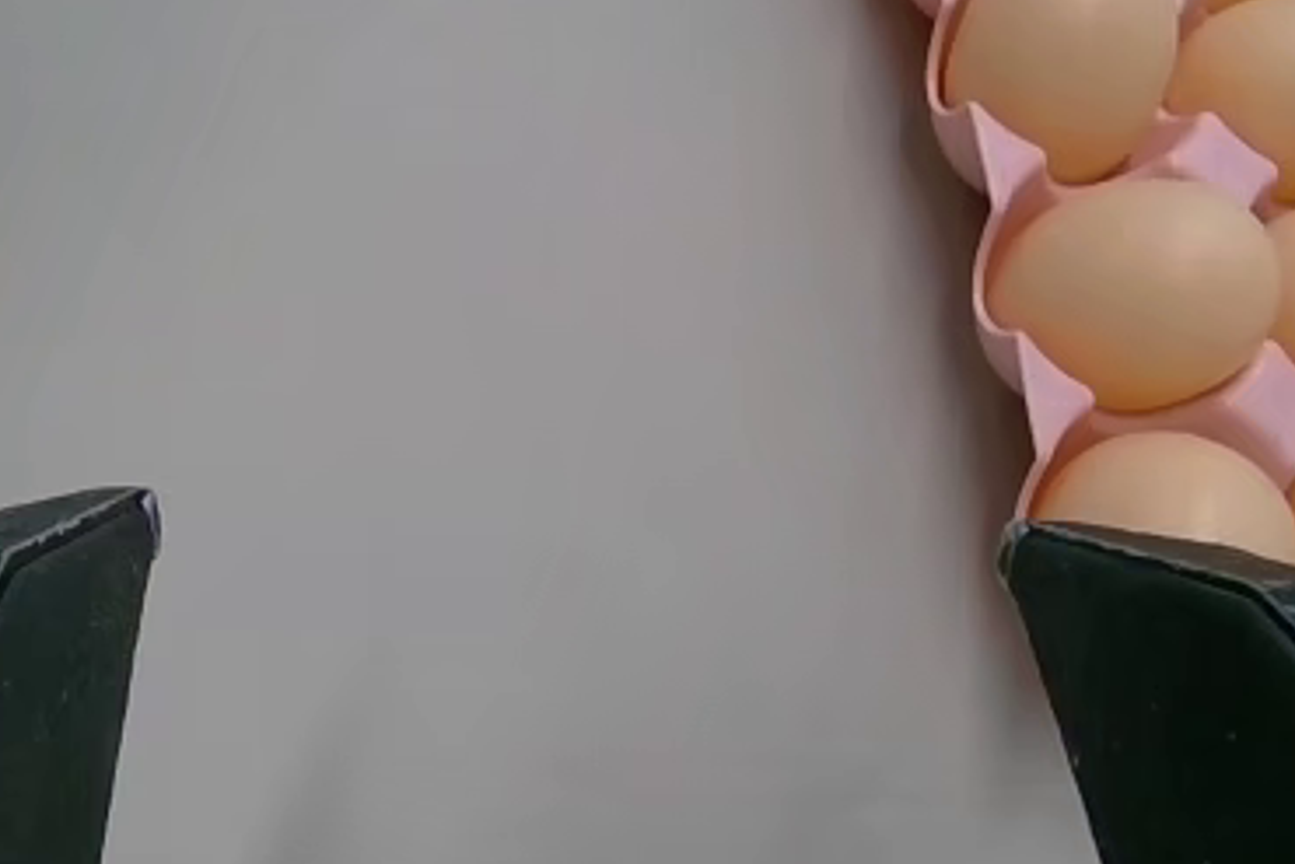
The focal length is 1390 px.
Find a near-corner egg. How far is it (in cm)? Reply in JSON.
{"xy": [1142, 285], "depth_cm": 22.2}
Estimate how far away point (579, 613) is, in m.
0.223
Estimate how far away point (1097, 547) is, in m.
0.093
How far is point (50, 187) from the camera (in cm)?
23.8
